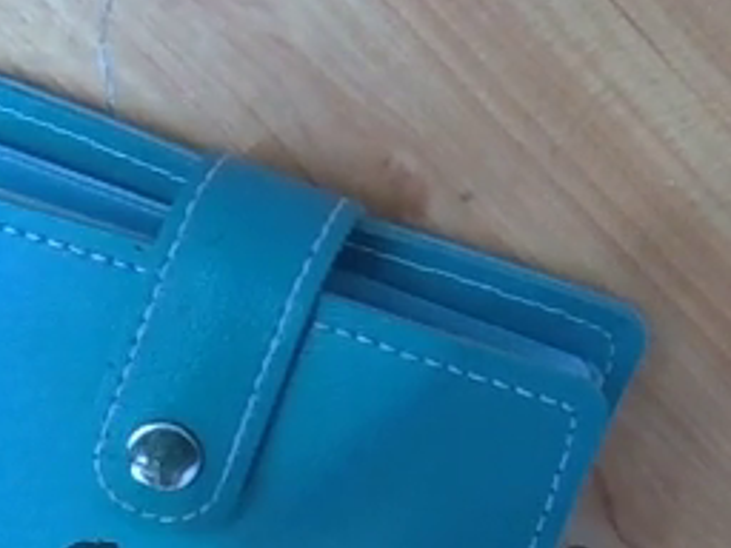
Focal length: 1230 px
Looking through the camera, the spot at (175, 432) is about 0.156 m away.
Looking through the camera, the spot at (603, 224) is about 0.167 m away.
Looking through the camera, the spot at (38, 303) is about 0.160 m away.
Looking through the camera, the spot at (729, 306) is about 0.166 m away.
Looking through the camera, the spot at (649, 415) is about 0.172 m away.
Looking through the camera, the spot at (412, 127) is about 0.168 m away.
